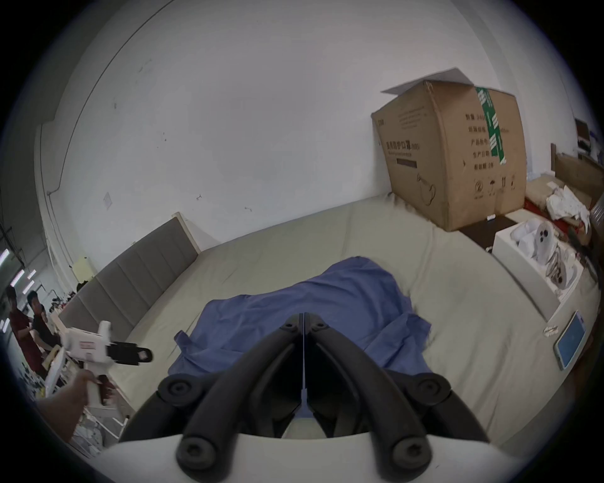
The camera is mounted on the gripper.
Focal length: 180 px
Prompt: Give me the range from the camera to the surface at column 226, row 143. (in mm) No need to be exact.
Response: It's roughly 954 millimeters from the lens.

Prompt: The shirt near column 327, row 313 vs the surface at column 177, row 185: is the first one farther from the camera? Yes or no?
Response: no

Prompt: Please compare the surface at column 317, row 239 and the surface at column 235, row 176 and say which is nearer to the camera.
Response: Looks like the surface at column 317, row 239.

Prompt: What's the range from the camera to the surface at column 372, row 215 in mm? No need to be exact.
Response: It's about 782 millimeters away.

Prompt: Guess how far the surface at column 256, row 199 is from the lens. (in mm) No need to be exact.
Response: Its depth is about 1118 millimeters.

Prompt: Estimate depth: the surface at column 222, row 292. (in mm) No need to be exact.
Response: 646 millimeters, roughly.

